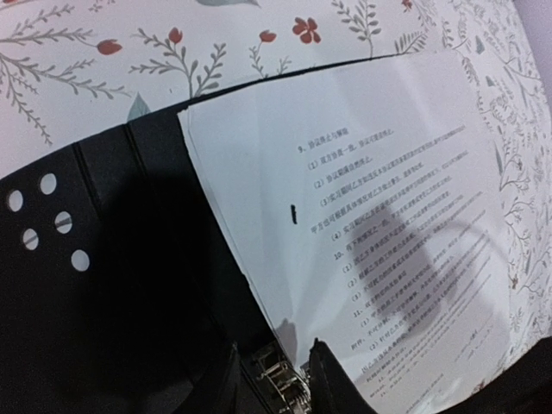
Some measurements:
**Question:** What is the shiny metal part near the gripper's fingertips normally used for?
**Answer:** Holding papers in place

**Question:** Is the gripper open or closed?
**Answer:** Partly open

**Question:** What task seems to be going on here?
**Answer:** The gripper seems to be handling printed papers at the metal clip of a black folder.

